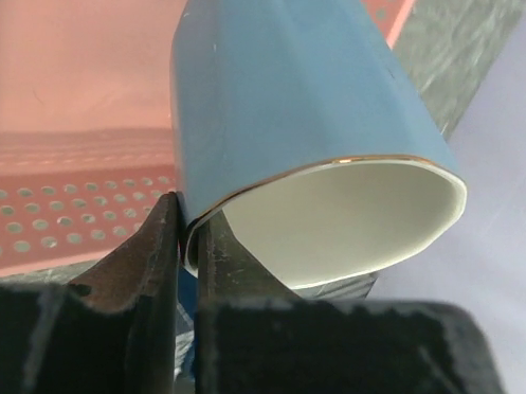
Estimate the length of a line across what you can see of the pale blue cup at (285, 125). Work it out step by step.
Real span ≈ 7.0 cm
Edge pixels: (181, 181), (400, 66)
Span in the image = √((400 - 181)² + (181 - 66)²) = 247 px
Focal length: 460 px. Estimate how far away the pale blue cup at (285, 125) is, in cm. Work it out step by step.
Depth = focal length · real span / span in the image = 460 · 7.0 / 247 = 13.0 cm
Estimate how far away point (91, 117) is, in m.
0.312
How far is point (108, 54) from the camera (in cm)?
29.5
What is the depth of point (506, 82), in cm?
65.7
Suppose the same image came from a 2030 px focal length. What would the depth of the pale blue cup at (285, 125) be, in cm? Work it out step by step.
Depth = focal length · real span / span in the image = 2030 · 7.0 / 247 = 57.5 cm
